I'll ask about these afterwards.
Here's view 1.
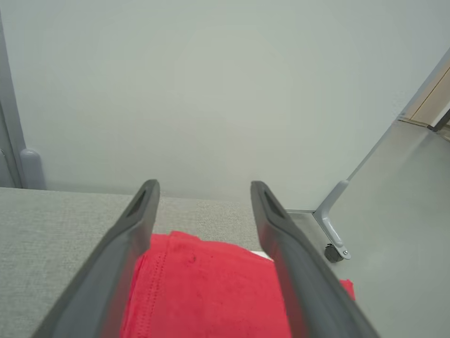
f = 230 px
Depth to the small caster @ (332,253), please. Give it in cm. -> Its depth is about 88.3 cm.
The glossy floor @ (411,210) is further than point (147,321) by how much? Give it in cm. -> Roughly 123.1 cm.
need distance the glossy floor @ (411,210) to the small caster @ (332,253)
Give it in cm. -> Approximately 82.0 cm.
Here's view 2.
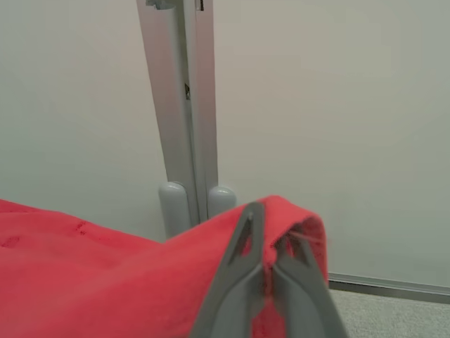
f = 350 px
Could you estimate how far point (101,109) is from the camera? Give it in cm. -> Somewhere near 46.0 cm.
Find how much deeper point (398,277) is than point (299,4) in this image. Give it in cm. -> Point (398,277) is farther by 16.8 cm.
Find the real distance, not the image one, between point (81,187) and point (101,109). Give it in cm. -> The distance is about 14.2 cm.
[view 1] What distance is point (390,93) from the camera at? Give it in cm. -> Maybe 66.7 cm.
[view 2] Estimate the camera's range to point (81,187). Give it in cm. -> The depth is 54.0 cm.
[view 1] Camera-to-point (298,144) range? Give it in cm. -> Looks like 69.2 cm.
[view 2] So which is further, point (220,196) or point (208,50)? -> Point (220,196).
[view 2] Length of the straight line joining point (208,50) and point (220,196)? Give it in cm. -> approx 19.9 cm
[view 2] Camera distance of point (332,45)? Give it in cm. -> 36.4 cm, roughly.
